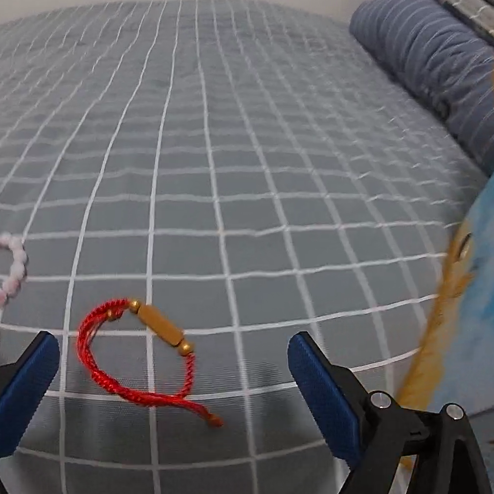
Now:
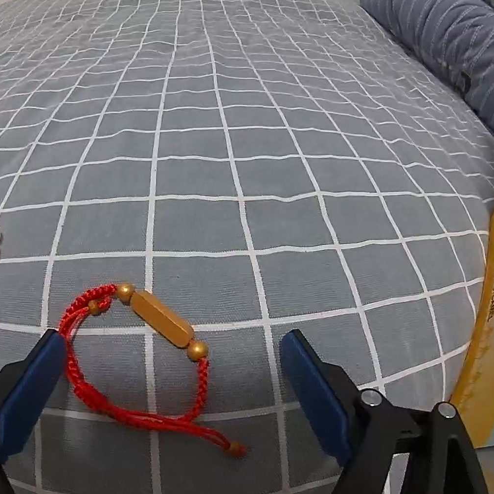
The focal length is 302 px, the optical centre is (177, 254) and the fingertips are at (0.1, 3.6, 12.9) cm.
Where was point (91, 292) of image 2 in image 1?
[107, 304]
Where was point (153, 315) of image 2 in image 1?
[154, 321]
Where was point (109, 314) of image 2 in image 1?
[121, 320]
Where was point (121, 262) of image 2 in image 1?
[127, 282]
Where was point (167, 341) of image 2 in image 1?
[163, 340]
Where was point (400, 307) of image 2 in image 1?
[348, 319]
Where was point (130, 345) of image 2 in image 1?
[135, 343]
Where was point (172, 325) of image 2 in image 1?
[168, 329]
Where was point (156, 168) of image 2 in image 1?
[154, 205]
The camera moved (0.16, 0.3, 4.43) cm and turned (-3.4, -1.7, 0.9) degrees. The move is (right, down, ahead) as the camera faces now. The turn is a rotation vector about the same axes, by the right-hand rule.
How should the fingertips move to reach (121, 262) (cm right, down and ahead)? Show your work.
In image 1: (127, 282)
Lens distortion: small
With the camera's turn undone = (127, 282) rotated by (3.4, 1.7, -0.9) degrees = (137, 265)
Parallax in x = 137 - 121 = 16 px
Pixels from centre = 137 - 177 = -40 px
Depth = (focal length · move right - pixels from centre · move ahead) / parallax = (302 · 0.16 - (-40) · 4.43) / 16 = (48.32 - (-177.2)) / 16 = 225.52 / 16 = 14.1 cm
Right of the camera = (x - centre x) · depth / focal length = (121 - 177) · 14.1 / 302 = -2.6 cm
Down from the camera = (y - centre y) · depth / focal length = (262 - 254) · 14.1 / 302 = 0.4 cm
Offset = (right, down, depth) - fingertips = (-2.6, 0.4, 14.1) - (0.1, 3.6, 12.9) = (-2.7, -3.2, 1.2) cm
Between the fingers? no
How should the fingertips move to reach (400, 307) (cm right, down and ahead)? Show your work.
In image 1: (348, 319)
Lens distortion: too large to triangulate
Depth ≈ 12.1 cm
Right of the camera ≈ 11.3 cm
Down from the camera ≈ 2.7 cm
Offset = (right, down, depth) - fingertips = (11.3, 2.7, 12.1) - (0.1, 3.6, 12.9) = (11.2, -0.9, -0.8) cm
Between the fingers? no
